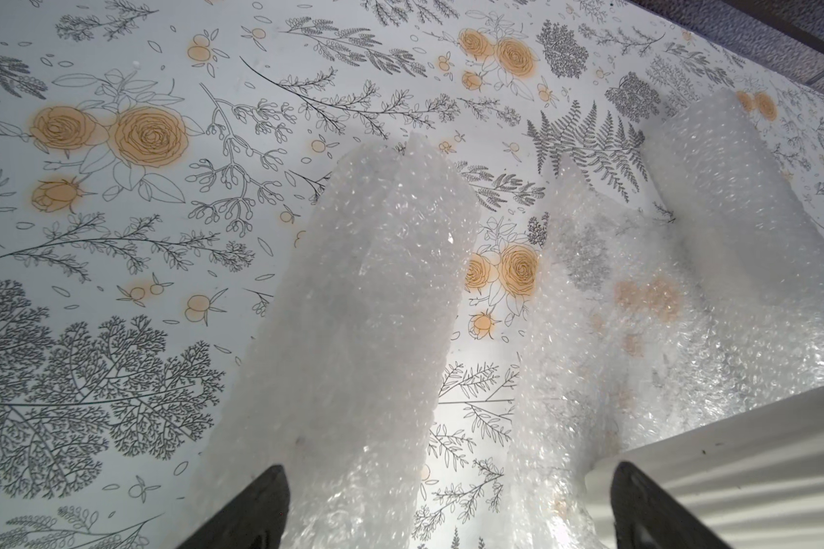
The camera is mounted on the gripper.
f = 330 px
| remaining gripper advance to the whitish bubble wrap roll located at 804,328 | 14.9 cm |
| lateral correction for the whitish bubble wrap roll located at 804,328 | right |
